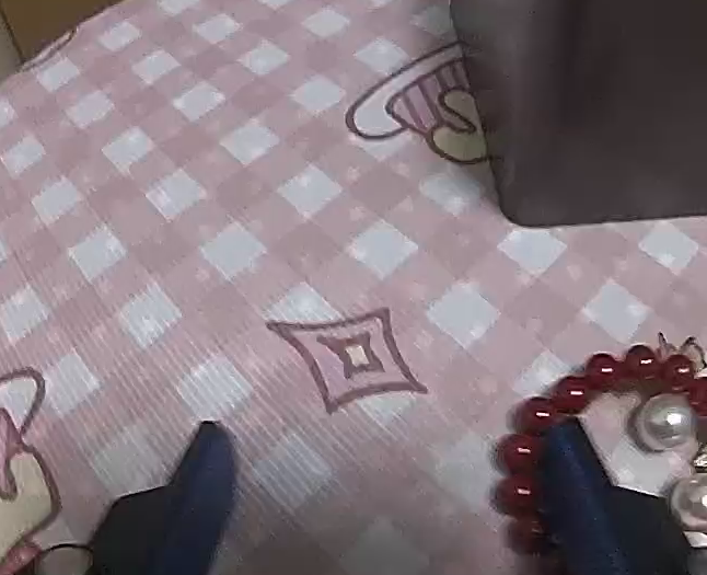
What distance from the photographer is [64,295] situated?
5.98 inches

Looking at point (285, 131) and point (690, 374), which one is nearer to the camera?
point (690, 374)

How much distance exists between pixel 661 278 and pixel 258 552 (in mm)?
106

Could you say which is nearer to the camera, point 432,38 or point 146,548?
point 146,548

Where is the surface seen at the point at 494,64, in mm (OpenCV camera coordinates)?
(32, -51, 148)

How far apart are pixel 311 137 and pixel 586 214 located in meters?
0.073

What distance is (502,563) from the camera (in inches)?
4.54

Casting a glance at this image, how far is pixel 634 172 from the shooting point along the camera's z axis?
0.456 ft

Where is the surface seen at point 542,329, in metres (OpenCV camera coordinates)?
(0.040, 0.009, 0.140)

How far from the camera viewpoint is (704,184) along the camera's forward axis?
14.3 centimetres

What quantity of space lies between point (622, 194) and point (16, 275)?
14.8 cm

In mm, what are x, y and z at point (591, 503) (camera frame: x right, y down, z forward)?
(35, 32, 92)

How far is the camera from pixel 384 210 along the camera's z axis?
160 mm

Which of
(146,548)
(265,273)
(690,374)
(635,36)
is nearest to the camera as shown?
(146,548)

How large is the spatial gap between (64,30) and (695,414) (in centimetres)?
95.7

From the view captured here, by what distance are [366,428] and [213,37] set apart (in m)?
0.135

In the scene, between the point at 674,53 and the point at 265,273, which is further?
the point at 265,273

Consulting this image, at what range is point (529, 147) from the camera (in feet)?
0.443

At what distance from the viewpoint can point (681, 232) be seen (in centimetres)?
15.1

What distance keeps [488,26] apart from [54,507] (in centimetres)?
14.4

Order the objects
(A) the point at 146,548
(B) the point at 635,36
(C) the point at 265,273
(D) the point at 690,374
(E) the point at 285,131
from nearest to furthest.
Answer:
1. (A) the point at 146,548
2. (B) the point at 635,36
3. (D) the point at 690,374
4. (C) the point at 265,273
5. (E) the point at 285,131

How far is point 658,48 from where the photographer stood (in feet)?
0.357

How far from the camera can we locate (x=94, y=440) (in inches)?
5.22
